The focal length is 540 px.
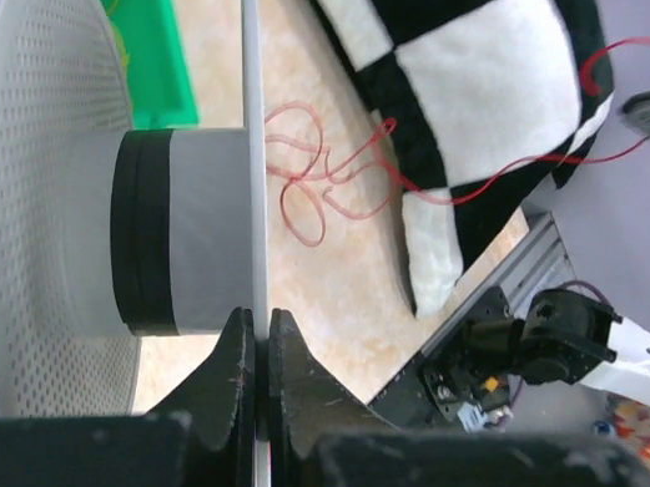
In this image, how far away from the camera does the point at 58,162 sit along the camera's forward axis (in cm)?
16.1

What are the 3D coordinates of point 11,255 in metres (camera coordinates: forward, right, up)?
(0.130, -0.081, -0.003)

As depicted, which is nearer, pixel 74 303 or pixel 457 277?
pixel 74 303

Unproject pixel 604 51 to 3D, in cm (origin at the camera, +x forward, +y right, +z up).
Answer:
(61.1, 29.7, 20.6)

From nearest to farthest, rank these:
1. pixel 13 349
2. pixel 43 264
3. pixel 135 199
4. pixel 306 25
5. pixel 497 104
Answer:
pixel 13 349 → pixel 43 264 → pixel 135 199 → pixel 497 104 → pixel 306 25

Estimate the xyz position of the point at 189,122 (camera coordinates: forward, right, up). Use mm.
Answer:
(354, -92, 81)

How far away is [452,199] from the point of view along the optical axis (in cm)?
55.1

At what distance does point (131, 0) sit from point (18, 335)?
305mm

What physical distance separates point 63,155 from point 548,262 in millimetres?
791

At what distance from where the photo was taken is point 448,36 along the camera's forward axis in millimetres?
507

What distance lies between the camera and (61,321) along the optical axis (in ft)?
0.520

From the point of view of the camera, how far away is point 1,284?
0.124 m

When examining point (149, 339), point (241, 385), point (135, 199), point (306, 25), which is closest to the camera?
point (241, 385)

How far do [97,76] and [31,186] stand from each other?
2.73 inches

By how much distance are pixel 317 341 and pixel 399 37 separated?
0.976 ft

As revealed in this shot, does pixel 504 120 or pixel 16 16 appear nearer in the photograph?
pixel 16 16

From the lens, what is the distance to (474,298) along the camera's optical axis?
0.687 metres

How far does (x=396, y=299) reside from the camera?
1.937ft

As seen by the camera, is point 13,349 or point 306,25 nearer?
point 13,349

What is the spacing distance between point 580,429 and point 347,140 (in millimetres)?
555

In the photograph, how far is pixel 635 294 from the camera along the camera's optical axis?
2.792 ft

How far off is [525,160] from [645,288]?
0.442 metres

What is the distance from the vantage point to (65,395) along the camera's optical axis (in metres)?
0.158
